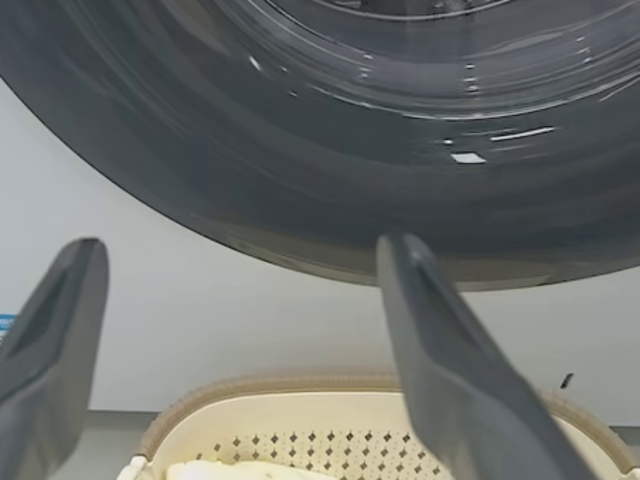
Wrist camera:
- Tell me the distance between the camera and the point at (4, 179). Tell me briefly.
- Looks like 0.366 m.
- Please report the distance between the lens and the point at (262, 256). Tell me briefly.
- I'd say 0.376 m.
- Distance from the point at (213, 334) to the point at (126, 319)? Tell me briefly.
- Somewhere around 0.058 m.
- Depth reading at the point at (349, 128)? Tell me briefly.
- Depth: 0.339 m.
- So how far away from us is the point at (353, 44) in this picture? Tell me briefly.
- The camera is 0.352 m from the point at (353, 44).
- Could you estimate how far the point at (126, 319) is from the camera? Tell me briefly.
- I'd estimate 0.446 m.
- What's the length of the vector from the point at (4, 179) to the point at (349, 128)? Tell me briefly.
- Straight line: 0.192 m.
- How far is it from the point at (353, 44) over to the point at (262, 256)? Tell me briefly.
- ~0.122 m
